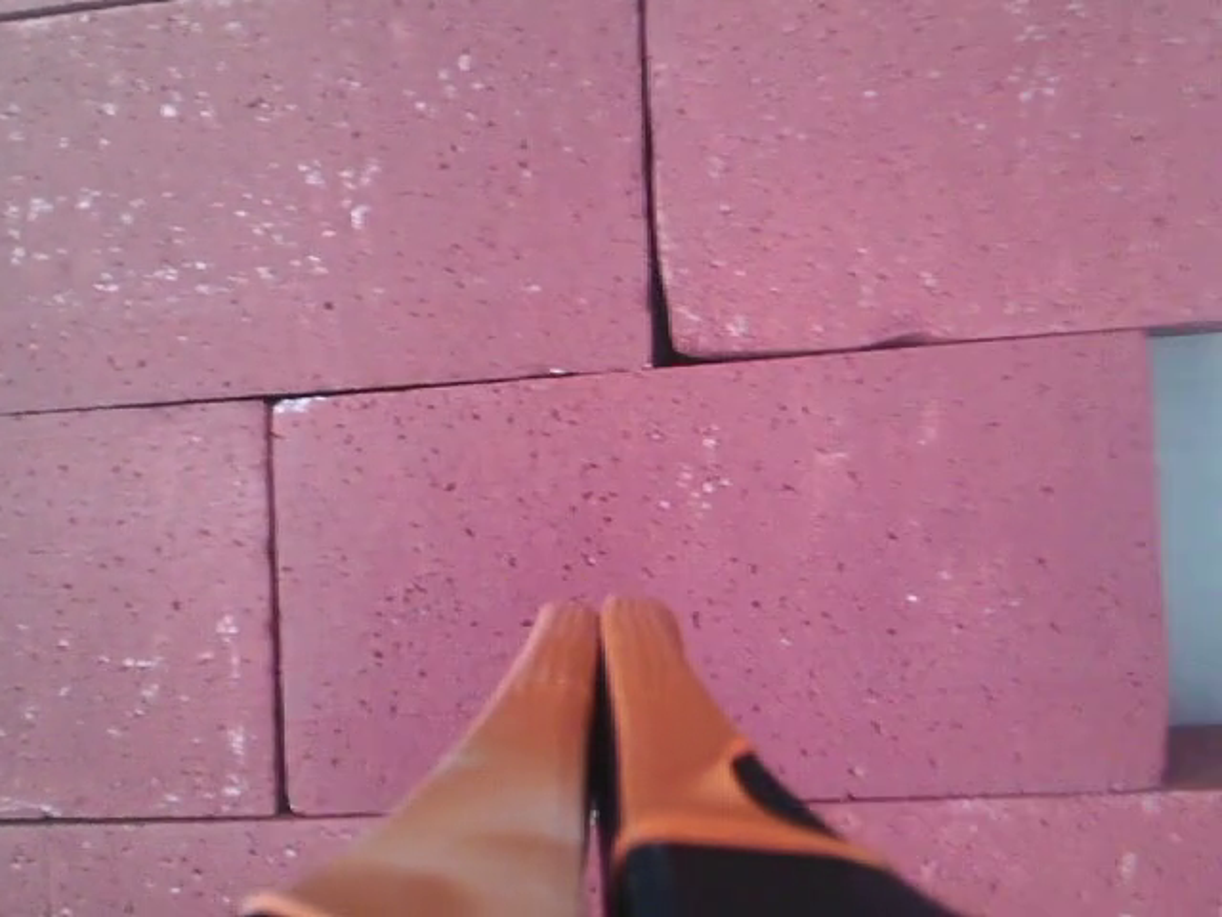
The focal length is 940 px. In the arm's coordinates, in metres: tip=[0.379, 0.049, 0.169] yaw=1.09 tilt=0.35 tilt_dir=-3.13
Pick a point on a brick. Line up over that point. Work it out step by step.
Brick: at (726, 574)
Where the gripper would land: (680, 511)
Gap right in the picture ≈ 0.013 m
Gap up in the picture ≈ -0.016 m
Picture right, in the arm's axes = (cos(yaw), sin(yaw)) = (cos(1.09), sin(1.09)) = (0.462, 0.887)
Picture up, in the arm's axes = (-sin(yaw), cos(yaw)) = (-0.887, 0.462)
Move = gap right × picture right + gap up × picture up = 0.013 × (0.462, 0.887) + (-0.016) × (-0.887, 0.462) = (0.020, 0.004) m
Target = tip + move = (0.379, 0.049) + (0.020, 0.004) = (0.399, 0.053) m
Distance to move = √(0.020² + 0.004²) = 0.02040 m
Already lined up (within 0.02 m)? 0.02040 ≥ 0.02, so no
